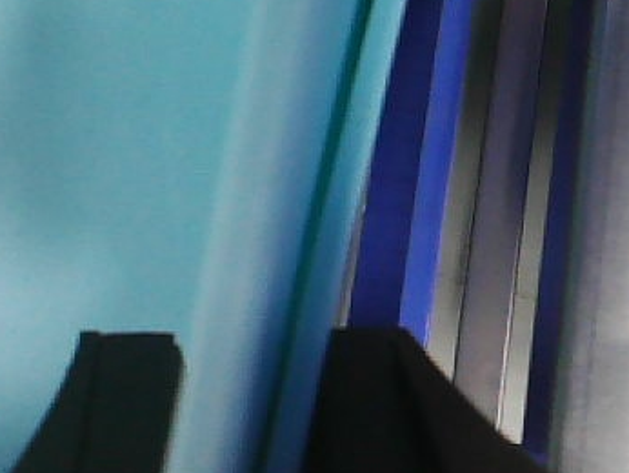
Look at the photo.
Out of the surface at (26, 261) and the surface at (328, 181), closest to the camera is the surface at (328, 181).
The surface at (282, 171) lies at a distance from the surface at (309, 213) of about 0.7 cm.
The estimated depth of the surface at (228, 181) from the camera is 16.7 cm.
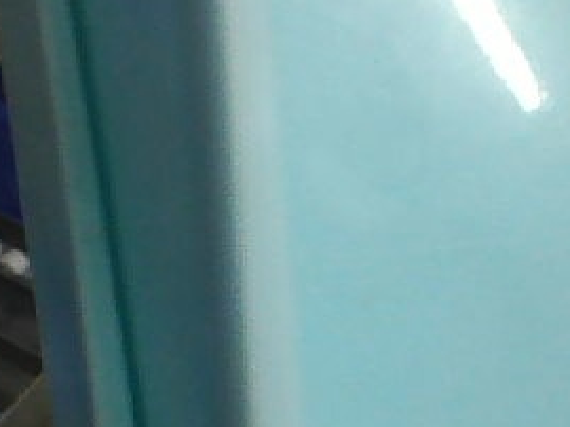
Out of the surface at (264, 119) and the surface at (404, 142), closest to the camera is the surface at (264, 119).
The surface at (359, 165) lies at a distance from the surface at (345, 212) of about 0.9 cm.
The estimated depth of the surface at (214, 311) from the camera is 9.0 cm.
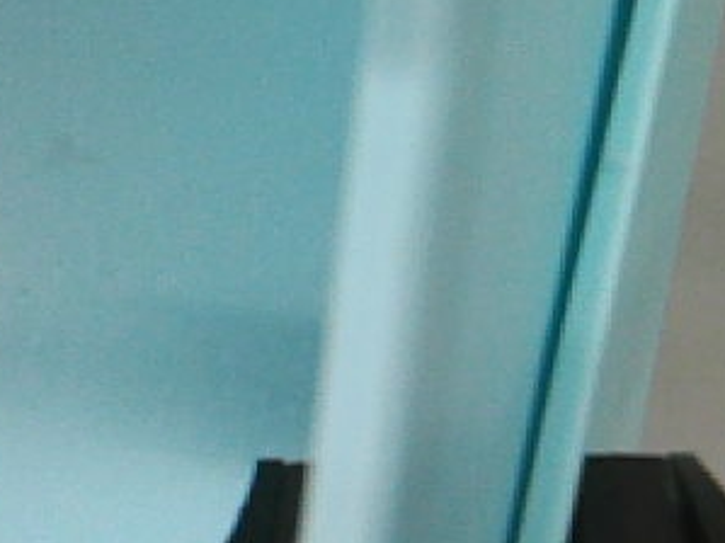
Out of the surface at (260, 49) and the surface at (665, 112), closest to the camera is the surface at (665, 112).
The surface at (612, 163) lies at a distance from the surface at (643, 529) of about 3.6 cm.
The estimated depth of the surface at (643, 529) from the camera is 9.8 cm.
